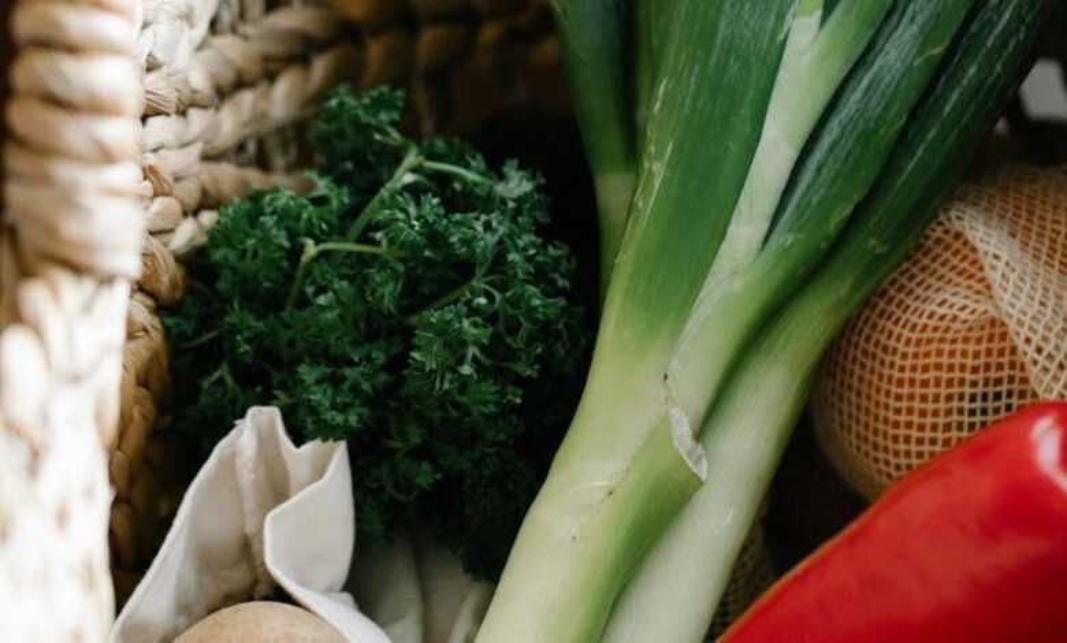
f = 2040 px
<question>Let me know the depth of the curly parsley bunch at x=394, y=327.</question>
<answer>24.7 in</answer>
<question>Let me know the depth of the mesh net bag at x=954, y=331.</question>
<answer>24.5 in</answer>
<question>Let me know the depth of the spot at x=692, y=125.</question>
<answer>23.9 in</answer>
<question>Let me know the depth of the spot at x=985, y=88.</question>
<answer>25.0 in</answer>
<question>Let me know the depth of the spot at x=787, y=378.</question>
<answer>25.2 in</answer>
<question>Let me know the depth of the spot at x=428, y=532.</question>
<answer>26.3 in</answer>
